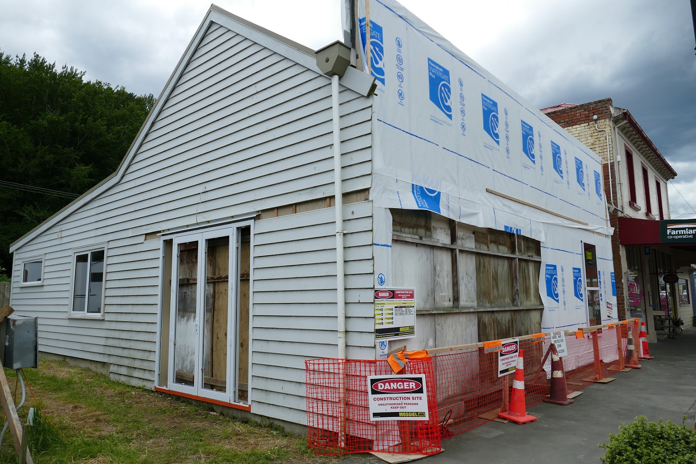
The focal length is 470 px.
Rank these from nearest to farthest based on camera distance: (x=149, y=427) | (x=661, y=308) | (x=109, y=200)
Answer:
(x=149, y=427), (x=109, y=200), (x=661, y=308)

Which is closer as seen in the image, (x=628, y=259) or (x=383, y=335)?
(x=383, y=335)

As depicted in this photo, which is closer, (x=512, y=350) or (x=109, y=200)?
(x=512, y=350)

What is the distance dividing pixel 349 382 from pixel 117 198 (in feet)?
23.7

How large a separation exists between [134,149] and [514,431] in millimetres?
8558

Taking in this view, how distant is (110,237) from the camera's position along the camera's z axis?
32.6 ft

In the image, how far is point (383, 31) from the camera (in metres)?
5.93

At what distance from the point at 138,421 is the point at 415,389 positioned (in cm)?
403

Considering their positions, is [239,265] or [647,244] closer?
[239,265]

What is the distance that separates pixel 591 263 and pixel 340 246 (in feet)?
29.7

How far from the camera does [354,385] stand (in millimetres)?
5203

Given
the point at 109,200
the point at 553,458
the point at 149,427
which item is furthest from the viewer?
the point at 109,200

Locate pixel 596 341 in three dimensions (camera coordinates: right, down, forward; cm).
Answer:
(477, 211, 896)

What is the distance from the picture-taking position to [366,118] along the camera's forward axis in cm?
545

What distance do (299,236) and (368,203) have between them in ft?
4.00

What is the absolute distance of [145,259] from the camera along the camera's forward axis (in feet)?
28.9

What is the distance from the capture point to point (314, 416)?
18.2 ft

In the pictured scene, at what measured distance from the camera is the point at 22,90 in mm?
26719

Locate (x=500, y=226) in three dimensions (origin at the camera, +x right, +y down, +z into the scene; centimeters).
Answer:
(253, -9, 776)

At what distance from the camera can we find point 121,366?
9.14m

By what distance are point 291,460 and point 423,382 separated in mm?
1599

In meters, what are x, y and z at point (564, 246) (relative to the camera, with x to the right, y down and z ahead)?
(4.84, 0.33, 10.40)

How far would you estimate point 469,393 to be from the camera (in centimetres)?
645
